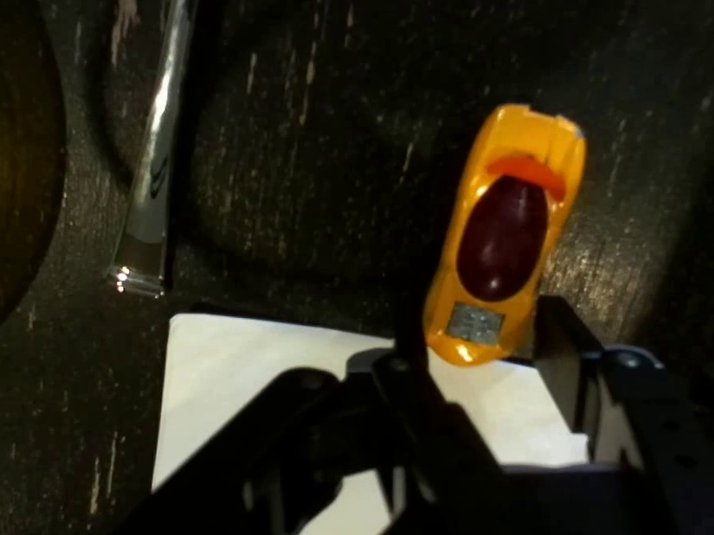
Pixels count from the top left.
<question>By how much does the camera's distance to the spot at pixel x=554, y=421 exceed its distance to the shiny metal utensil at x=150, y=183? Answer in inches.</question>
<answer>1.0 inches behind.</answer>
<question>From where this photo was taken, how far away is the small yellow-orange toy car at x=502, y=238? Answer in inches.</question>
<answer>The small yellow-orange toy car at x=502, y=238 sits about 5.6 inches away.</answer>
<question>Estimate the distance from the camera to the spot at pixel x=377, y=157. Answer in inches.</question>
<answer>Maybe 6.5 inches.</answer>
